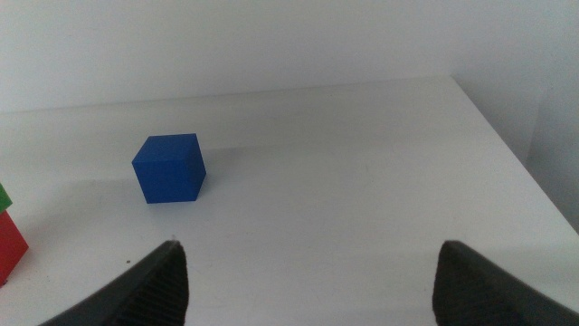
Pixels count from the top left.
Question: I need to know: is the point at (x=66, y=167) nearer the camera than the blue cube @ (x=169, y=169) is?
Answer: no

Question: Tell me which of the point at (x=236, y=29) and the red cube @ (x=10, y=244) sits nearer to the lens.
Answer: red cube @ (x=10, y=244)

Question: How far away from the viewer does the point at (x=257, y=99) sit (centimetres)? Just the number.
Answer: 62.5

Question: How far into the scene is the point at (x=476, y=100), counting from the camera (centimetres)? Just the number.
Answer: 65.3

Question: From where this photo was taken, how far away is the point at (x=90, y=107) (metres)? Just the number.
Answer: 0.660

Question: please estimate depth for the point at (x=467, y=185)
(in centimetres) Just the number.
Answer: 39.6

